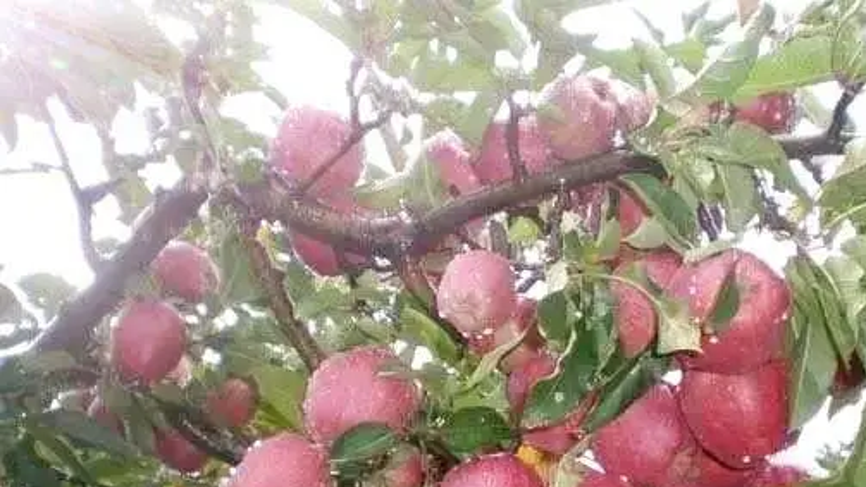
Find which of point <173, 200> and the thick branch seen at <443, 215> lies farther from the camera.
point <173, 200>
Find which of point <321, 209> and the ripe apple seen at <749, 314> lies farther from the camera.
point <321, 209>
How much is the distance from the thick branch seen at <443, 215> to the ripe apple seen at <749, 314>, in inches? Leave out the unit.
9.3
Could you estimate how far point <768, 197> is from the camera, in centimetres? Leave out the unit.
106.6
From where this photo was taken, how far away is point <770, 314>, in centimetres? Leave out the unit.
100.9
